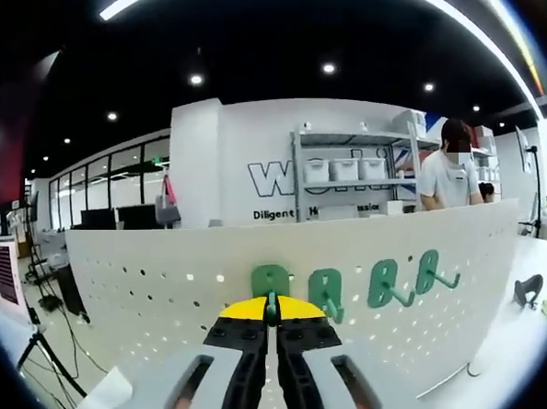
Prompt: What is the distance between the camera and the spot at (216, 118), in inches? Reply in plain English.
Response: In this image, the depth of the spot at (216, 118) is roughly 90.3 in.

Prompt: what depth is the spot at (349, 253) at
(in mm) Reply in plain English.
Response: Seen from the camera, the spot at (349, 253) lies at a depth of 130 mm.

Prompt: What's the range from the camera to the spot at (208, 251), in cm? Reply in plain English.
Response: Measured from the camera, the spot at (208, 251) is 13.3 cm away.

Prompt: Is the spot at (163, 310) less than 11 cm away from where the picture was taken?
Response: no

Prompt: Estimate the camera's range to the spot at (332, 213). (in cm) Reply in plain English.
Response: The camera sees the spot at (332, 213) at a depth of 201.2 cm.

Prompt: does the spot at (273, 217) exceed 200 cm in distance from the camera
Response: yes

